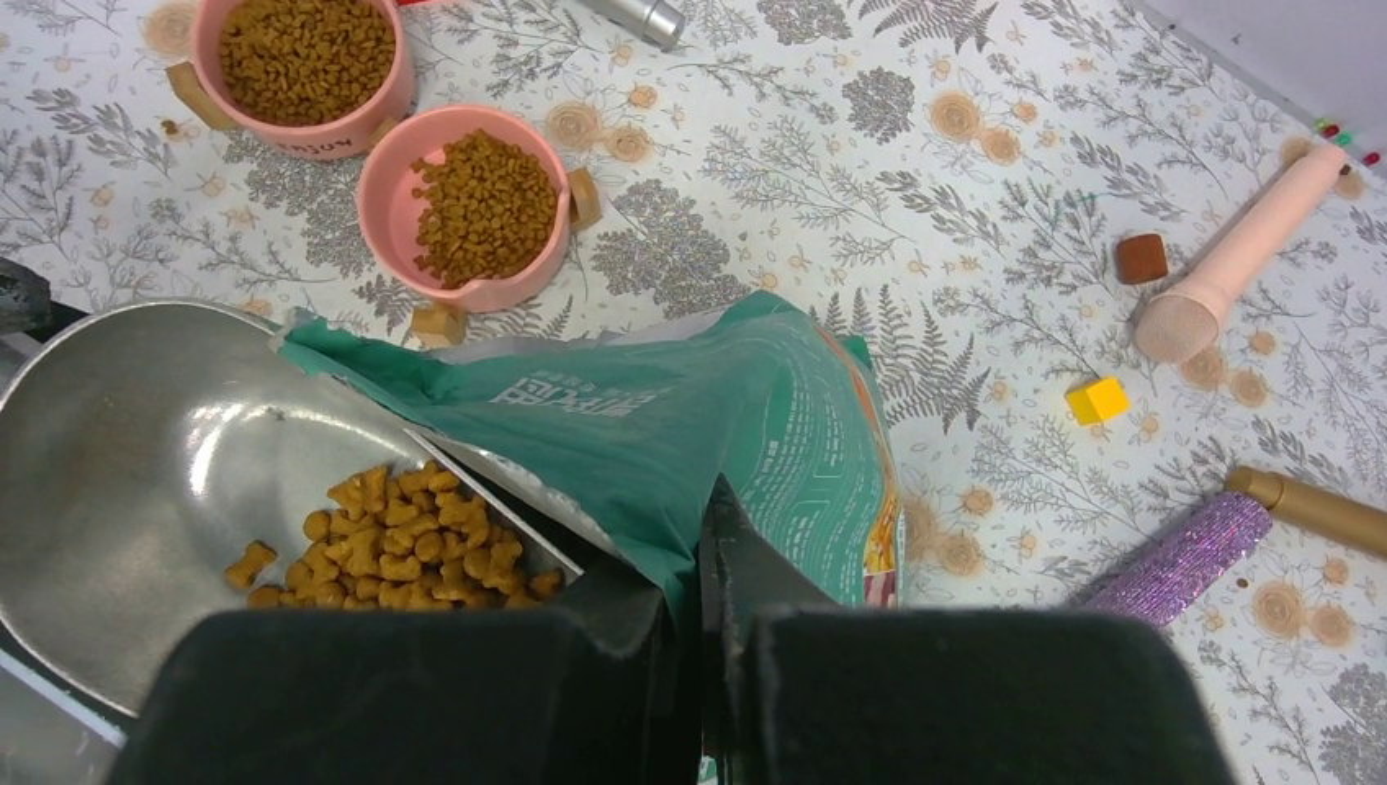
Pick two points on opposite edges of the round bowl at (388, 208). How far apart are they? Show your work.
Real size ≈ 13.2 cm
Opposite edges: (363, 171), (568, 239)
Apparent size = √((568 − 363)² + (239 − 171)²) = 216 px
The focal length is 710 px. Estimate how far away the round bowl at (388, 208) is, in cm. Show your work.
Distance from the camera = focal length × real size / apparent size = 710 × 13.2 / 216 = 43.4 cm
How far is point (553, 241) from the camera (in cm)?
43.1
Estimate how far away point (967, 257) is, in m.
0.521
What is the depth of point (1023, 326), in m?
0.516
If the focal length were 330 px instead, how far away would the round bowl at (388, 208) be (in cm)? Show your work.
Distance from the camera = focal length × real size / apparent size = 330 × 13.2 / 216 = 20.2 cm
